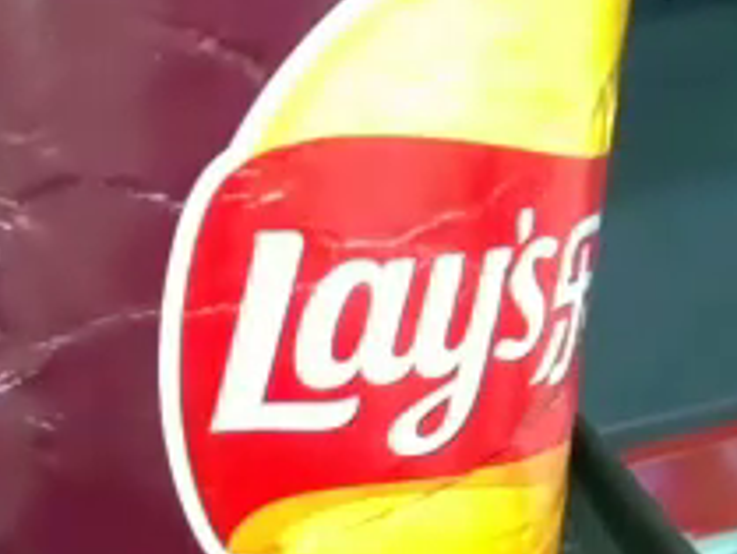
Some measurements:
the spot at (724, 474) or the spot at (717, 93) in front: The spot at (724, 474).
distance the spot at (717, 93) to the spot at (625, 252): 0.143 metres.
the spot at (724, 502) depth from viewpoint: 0.403 metres.
